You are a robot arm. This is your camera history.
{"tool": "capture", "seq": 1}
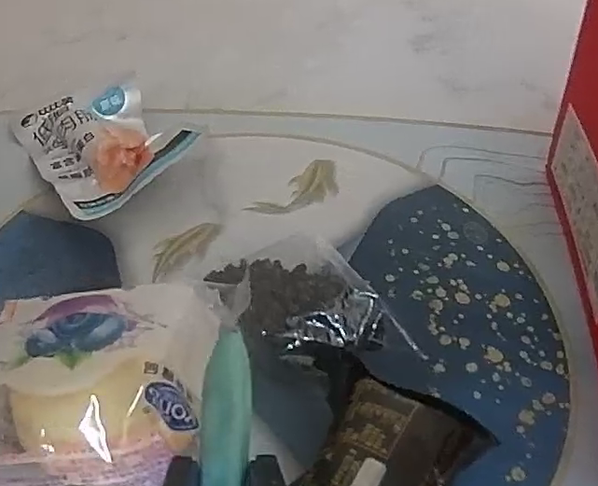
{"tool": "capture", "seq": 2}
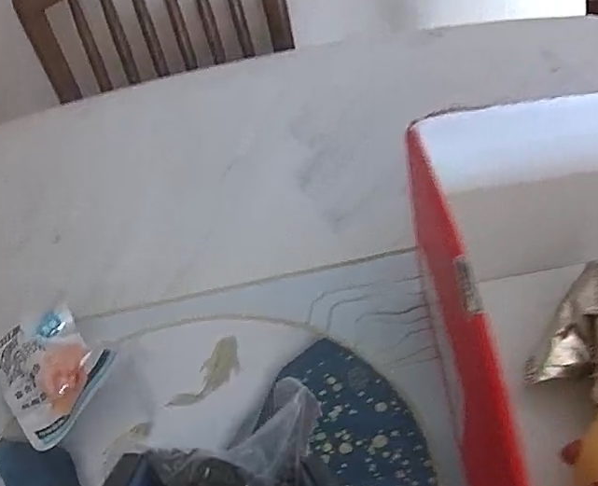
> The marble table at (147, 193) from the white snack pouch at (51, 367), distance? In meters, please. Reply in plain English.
The estimated distance from the white snack pouch at (51, 367) to the marble table at (147, 193) is 0.175 m.
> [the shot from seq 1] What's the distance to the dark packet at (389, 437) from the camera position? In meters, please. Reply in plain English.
The picture puts the dark packet at (389, 437) at a depth of 0.187 m.
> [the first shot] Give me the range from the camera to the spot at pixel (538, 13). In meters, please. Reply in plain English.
The picture puts the spot at pixel (538, 13) at a depth of 0.487 m.
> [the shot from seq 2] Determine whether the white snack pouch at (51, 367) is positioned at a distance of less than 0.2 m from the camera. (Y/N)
N.
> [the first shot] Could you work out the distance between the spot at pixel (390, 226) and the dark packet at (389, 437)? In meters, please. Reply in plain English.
The 3D distance between the spot at pixel (390, 226) and the dark packet at (389, 437) comes to 0.127 m.
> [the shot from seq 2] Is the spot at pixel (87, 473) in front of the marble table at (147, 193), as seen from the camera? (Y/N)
Y.
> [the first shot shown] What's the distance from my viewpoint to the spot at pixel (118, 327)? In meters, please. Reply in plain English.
The z-distance from the camera to the spot at pixel (118, 327) is 0.195 m.
